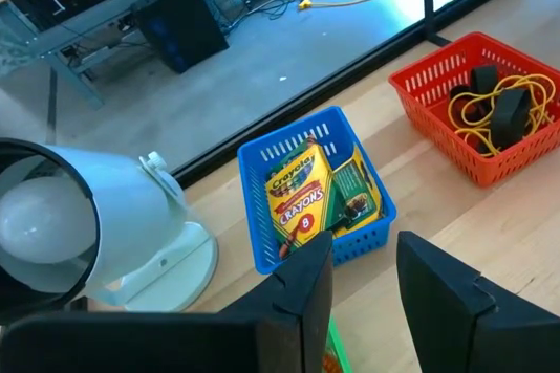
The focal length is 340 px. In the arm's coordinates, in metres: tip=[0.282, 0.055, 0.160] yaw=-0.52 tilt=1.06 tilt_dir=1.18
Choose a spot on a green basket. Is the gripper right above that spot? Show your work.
Green basket: pixel (335, 343)
Where the gripper would land: (403, 368)
Error right in the picture ≈ -0.037 m
Error up in the picture ≈ 0.006 m
Picture right, in the arm's axes = (cos(yaw), sin(yaw)) = (cos(-0.52), sin(-0.52)) = (0.868, -0.497)
Picture up, in the arm's axes = (-sin(yaw), cos(yaw)) = (0.497, 0.868)
Move = error right × picture right + error up × picture up = -0.037 × (0.868, -0.497) + 0.006 × (0.497, 0.868) = (-0.029, 0.024) m
Target = tip + move = (0.282, 0.055) + (-0.029, 0.024) = (0.253, 0.079) m
Distance to move = √((-0.029)² + 0.024²) = 0.038 m
Lined up (within 0.02 m)? 0.038 ≥ 0.02, so no
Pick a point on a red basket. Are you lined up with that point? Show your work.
Red basket: pixel (424, 83)
Where the gripper would land: (403, 368)
Error right in the picture ≈ 0.061 m
Error up in the picture ≈ 0.269 m
Picture right, in the arm's axes = (cos(yaw), sin(yaw)) = (cos(-0.52), sin(-0.52)) = (0.868, -0.497)
Picture up, in the arm's axes = (-sin(yaw), cos(yaw)) = (0.497, 0.868)
Move = error right × picture right + error up × picture up = 0.061 × (0.868, -0.497) + 0.269 × (0.497, 0.868) = (0.187, 0.203) m
Target = tip + move = (0.282, 0.055) + (0.187, 0.203) = (0.469, 0.258) m
Distance to move = √(0.187² + 0.203²) = 0.276 m
Lined up (within 0.02 m)? 0.276 ≥ 0.02, so no
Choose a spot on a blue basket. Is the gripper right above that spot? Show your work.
Blue basket: pixel (325, 125)
Where the gripper would land: (403, 368)
Error right in the picture ≈ -0.047 m
Error up in the picture ≈ 0.222 m
Picture right, in the arm's axes = (cos(yaw), sin(yaw)) = (cos(-0.52), sin(-0.52)) = (0.868, -0.497)
Picture up, in the arm's axes = (-sin(yaw), cos(yaw)) = (0.497, 0.868)
Move = error right × picture right + error up × picture up = -0.047 × (0.868, -0.497) + 0.222 × (0.497, 0.868) = (0.070, 0.216) m
Target = tip + move = (0.282, 0.055) + (0.070, 0.216) = (0.352, 0.271) m
Distance to move = √(0.070² + 0.216²) = 0.227 m
Lined up (within 0.02 m)? 0.227 ≥ 0.02, so no
